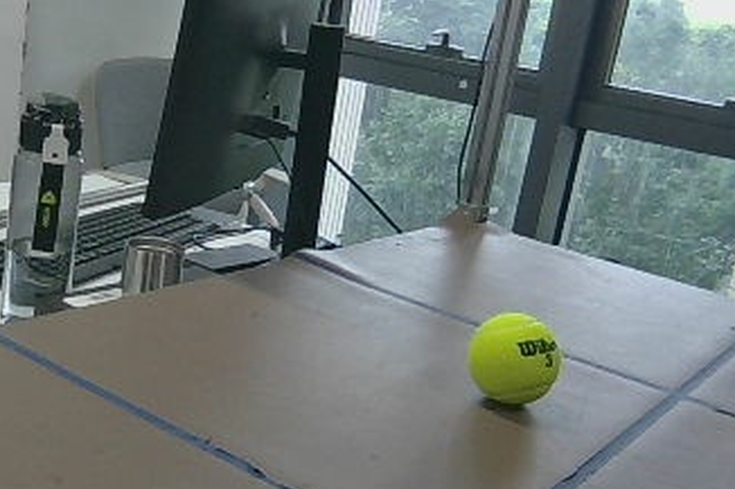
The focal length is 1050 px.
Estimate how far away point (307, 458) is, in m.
0.653
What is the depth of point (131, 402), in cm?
69.7
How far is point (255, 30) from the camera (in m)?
1.154
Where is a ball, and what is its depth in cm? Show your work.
Position in the image: (515, 359)
Opposite edges: (467, 359), (560, 359)
Apparent span = 560 − 467 = 93 px
Physical span ≈ 6.6 cm
Distance from the camera = focal length × physical span ÷ apparent span = 1050 × 6.6 ÷ 93 = 74.5 cm
